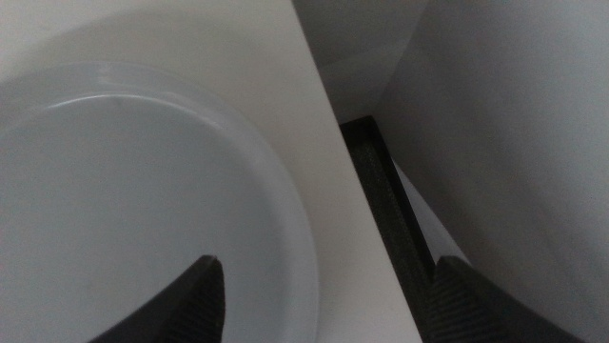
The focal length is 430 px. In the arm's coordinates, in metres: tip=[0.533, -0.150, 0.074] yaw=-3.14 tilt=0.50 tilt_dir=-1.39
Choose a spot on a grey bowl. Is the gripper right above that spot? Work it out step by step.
Grey bowl: pixel (113, 210)
Spot straight below the gripper: (335, 263)
Gap right in the picture ≈ -0.102 m
Gap up in the picture ≈ 0.023 m
Picture right, in the arm's axes = (cos(yaw), sin(yaw)) = (cos(-3.14), sin(-3.14)) = (-1.000, -0.002)
Picture up, in the arm's axes = (-sin(yaw), cos(yaw)) = (0.002, -1.000)
Move = gap right × picture right + gap up × picture up = -0.102 × (-1.000, -0.002) + 0.023 × (0.002, -1.000) = (0.102, -0.023) m
New position = tip + move = (0.533, -0.150) + (0.102, -0.023) = (0.635, -0.173) m
Length of the move = √(0.102² + (-0.023)²) = 0.105 m
Lined up (within 0.02 m)? 0.105 ≥ 0.02, so no
